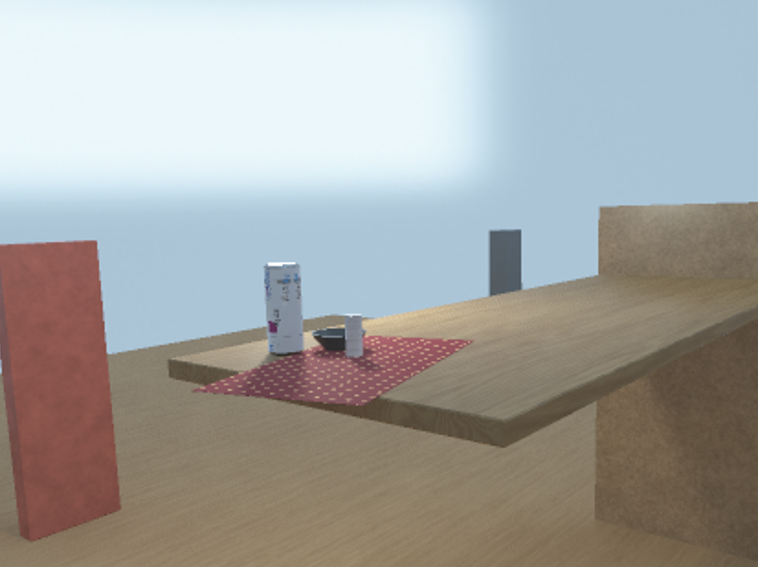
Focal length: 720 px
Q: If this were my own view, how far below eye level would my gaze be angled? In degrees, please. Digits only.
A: 5
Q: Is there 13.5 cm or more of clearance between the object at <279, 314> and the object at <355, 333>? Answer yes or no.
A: No.
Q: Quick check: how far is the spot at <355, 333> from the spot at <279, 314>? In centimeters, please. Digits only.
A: 11.5
